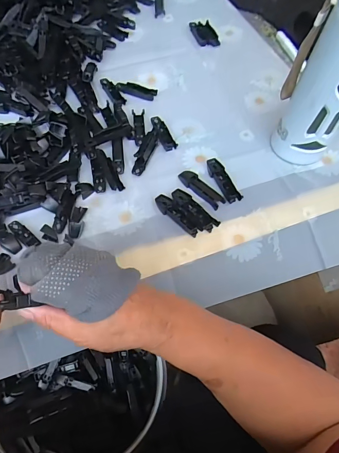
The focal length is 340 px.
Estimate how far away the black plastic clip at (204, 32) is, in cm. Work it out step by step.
Endpoints: (198, 21), (213, 47)
Physical span ≈ 5.1 cm
Span in pixels = √((213 − 198)² + (47 − 21)²) = 30 px
Depth = focal length × physical span ÷ span in pixels = 340 × 5.1 ÷ 30 = 57.8 cm
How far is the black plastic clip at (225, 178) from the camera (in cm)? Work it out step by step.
Endpoints: (208, 159), (234, 202)
Physical span ≈ 6.5 cm
Span in pixels = √((234 − 208)² + (202 − 159)²) = 50 px
Depth = focal length × physical span ÷ span in pixels = 340 × 6.5 ÷ 50 = 44.2 cm
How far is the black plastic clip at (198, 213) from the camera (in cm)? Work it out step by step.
Endpoints: (172, 191), (212, 228)
Physical span ≈ 6.6 cm
Span in pixels = √((212 − 172)² + (228 − 191)²) = 54 px
Depth = focal length × physical span ÷ span in pixels = 340 × 6.6 ÷ 54 = 41.6 cm
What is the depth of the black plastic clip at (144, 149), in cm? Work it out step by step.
Endpoints: (155, 131), (133, 175)
Physical span ≈ 6.5 cm
Span in pixels = √((155 − 133)² + (175 − 131)²) = 49 px
Depth = focal length × physical span ÷ span in pixels = 340 × 6.5 ÷ 49 = 45.1 cm
